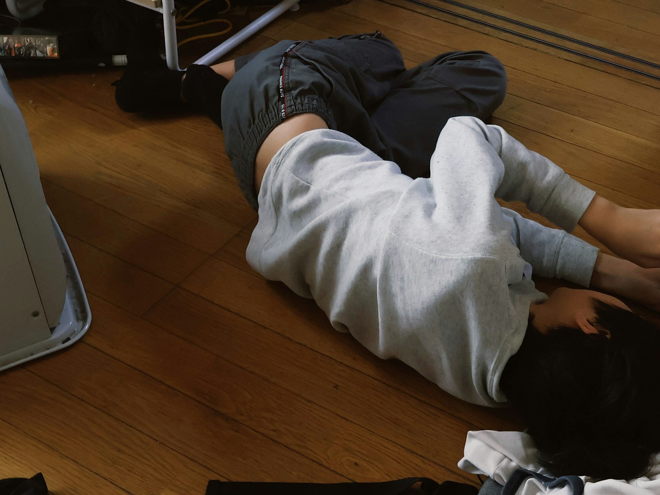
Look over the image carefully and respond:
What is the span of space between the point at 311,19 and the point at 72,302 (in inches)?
34.4

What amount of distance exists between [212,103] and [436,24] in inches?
22.2

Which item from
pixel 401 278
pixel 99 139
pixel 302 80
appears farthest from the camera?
pixel 99 139

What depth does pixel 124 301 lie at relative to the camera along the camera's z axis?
61.5 inches

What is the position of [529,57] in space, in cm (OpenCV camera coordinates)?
(40, -38, 197)

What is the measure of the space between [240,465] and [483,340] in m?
0.35

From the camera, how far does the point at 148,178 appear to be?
1778mm

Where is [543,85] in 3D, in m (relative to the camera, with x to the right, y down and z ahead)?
(0.41, -0.31, 1.90)

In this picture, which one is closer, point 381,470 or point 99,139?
point 381,470

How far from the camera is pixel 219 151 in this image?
5.98 ft

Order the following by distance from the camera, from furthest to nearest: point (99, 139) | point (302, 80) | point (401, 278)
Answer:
point (99, 139)
point (302, 80)
point (401, 278)

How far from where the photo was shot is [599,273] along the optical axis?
145cm

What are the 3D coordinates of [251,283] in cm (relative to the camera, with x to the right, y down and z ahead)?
(-12, 5, 157)

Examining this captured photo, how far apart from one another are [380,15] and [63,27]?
0.63 metres

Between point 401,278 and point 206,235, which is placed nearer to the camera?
point 401,278

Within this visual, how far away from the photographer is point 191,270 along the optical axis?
1.60 metres

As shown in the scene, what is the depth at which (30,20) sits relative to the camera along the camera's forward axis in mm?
2115

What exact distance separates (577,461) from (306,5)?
4.32ft

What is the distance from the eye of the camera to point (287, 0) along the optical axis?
2143 mm

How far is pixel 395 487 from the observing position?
4.12 feet

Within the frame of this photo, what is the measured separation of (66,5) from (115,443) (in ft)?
3.48

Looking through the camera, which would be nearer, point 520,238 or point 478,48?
point 520,238

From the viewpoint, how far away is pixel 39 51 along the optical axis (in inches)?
78.9
